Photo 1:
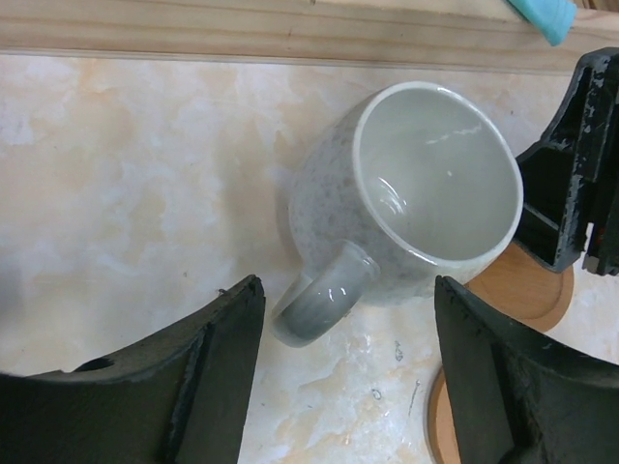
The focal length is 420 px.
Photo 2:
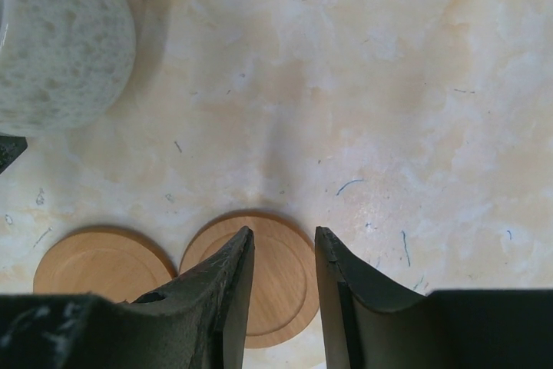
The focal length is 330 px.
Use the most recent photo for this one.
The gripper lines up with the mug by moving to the left.
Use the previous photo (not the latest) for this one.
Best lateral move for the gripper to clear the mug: left.
